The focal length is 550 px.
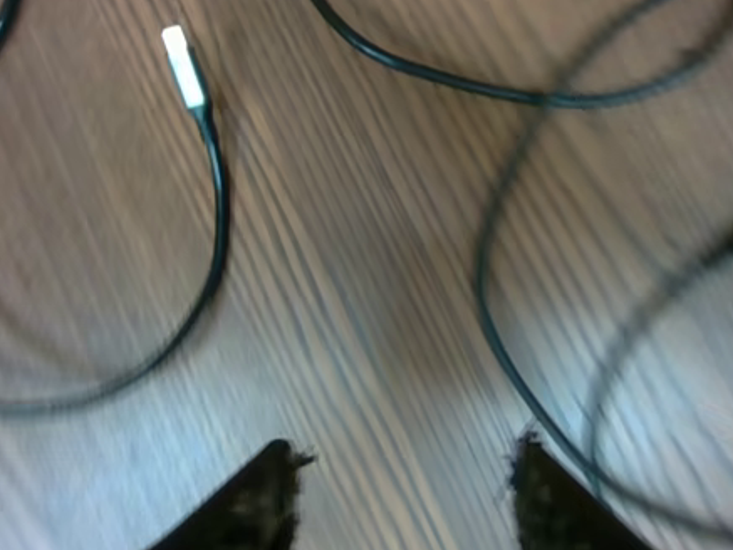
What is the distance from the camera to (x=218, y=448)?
0.773 ft

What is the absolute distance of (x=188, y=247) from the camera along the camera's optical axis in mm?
237

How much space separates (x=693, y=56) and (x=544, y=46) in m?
0.06

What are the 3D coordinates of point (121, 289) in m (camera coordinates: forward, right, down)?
(0.242, -0.105, 0.006)

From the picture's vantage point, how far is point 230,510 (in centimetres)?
6.8

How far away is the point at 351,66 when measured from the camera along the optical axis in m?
0.22

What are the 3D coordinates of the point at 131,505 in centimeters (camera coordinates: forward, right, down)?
(24.3, -10.1, 10.0)

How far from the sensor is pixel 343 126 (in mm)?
224

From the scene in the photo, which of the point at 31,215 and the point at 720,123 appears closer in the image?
the point at 720,123

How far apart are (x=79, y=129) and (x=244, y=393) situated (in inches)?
5.27

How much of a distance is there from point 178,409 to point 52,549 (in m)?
0.09

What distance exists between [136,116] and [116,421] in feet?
0.43

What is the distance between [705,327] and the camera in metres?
0.20

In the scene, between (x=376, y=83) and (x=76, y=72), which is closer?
(x=376, y=83)

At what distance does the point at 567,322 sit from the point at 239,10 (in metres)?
0.19

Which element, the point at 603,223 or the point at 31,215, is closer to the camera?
the point at 603,223

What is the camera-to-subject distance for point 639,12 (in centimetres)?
20.2

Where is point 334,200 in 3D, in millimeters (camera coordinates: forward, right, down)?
(225, -13, -30)

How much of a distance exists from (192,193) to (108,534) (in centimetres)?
15.3

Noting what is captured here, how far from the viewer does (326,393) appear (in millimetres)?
227

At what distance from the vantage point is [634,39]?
0.664 ft
